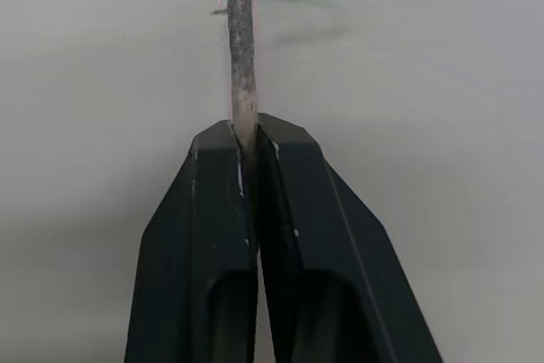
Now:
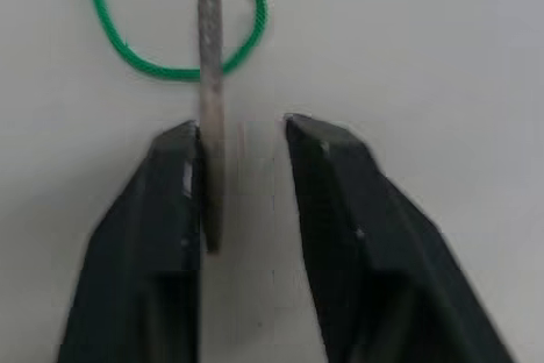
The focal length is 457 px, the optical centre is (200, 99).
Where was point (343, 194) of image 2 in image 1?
on the gripper
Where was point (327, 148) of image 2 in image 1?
on the gripper
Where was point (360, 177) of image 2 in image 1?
on the gripper
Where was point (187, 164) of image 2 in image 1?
on the gripper
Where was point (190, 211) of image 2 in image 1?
on the gripper
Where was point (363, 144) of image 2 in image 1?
on the gripper
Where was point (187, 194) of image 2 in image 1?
on the gripper
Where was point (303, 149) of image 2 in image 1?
on the gripper
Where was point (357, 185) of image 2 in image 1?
on the gripper
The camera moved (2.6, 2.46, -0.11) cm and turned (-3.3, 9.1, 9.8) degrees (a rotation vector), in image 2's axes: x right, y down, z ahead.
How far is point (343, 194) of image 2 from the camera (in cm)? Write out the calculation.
Same point in image 1: it moves with the camera, so can't triangulate
Estimated depth ~ 6.7 cm
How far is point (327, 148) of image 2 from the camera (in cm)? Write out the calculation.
Same point in image 1: it moves with the camera, so can't triangulate
Estimated depth ~ 7.5 cm
